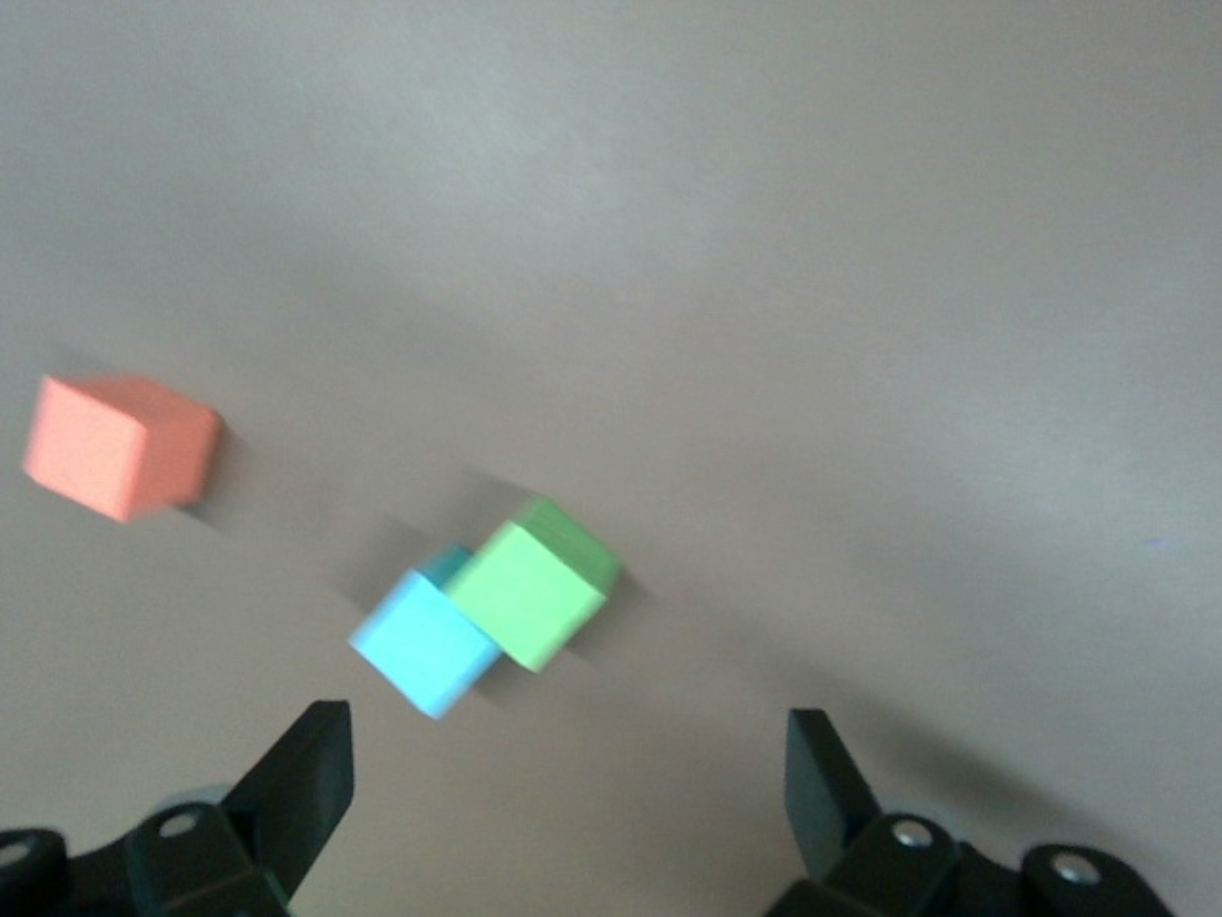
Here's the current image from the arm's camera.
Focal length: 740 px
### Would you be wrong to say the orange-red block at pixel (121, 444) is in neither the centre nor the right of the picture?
no

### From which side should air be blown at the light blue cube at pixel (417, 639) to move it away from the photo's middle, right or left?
right

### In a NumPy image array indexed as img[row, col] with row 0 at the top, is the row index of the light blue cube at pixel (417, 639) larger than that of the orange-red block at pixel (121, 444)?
yes

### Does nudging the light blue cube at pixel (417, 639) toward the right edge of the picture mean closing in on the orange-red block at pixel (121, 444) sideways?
no

